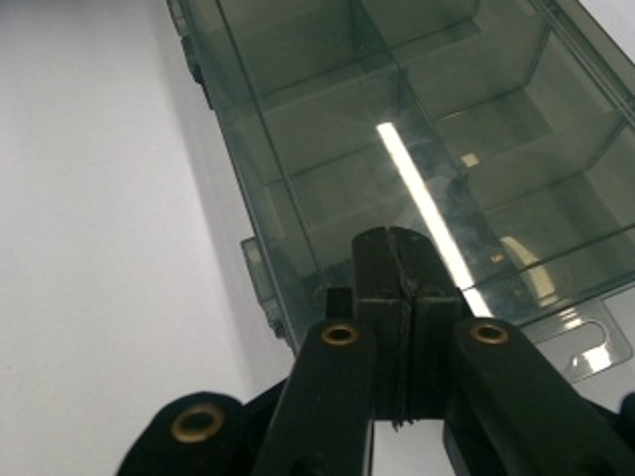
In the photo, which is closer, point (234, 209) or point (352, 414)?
point (352, 414)

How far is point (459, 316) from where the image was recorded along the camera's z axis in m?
0.078

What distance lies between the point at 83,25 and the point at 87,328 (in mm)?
172

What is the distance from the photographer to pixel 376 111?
0.171 m

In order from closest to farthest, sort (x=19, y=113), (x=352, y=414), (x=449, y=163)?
(x=352, y=414), (x=449, y=163), (x=19, y=113)

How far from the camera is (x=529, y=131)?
0.595 feet

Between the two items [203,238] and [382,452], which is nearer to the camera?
[382,452]

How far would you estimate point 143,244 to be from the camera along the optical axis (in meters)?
0.191

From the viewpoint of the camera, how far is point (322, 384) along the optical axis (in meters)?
0.061

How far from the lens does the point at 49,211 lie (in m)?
0.204

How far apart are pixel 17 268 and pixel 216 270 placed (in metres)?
0.088

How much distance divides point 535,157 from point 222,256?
125 mm

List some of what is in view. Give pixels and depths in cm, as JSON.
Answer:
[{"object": "box", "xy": [467, 117], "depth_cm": 18.9}]

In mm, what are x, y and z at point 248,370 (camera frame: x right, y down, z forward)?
(-25, 49, 164)

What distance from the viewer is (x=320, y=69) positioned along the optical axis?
0.208 m

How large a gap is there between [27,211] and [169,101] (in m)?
0.082

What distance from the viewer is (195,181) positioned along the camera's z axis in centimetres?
19.9

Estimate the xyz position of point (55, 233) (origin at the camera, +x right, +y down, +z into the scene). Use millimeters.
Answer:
(-114, -2, 199)
